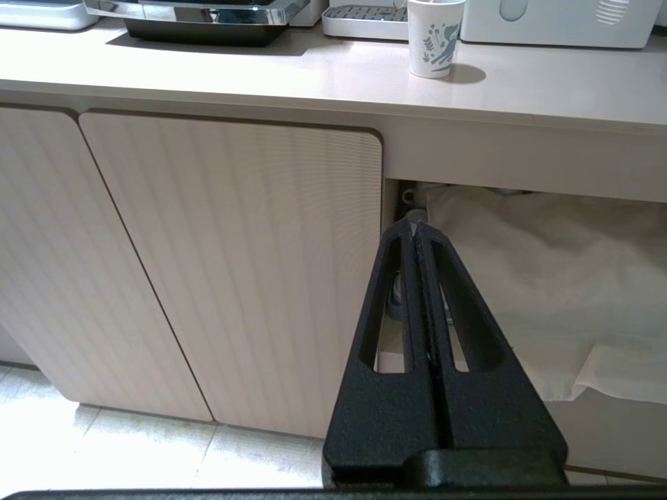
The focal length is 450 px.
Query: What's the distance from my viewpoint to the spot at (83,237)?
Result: roughly 31.1 inches
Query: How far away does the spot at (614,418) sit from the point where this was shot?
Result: roughly 33.4 inches
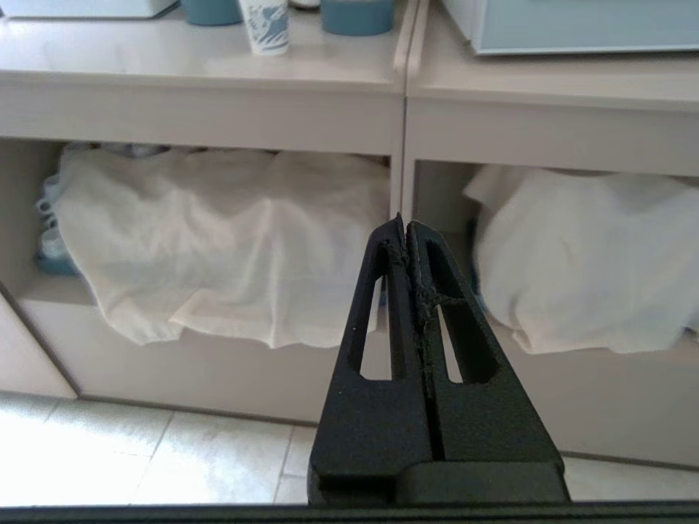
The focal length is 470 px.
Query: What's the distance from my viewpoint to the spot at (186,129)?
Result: roughly 26.8 inches
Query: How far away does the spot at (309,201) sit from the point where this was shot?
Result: roughly 35.3 inches
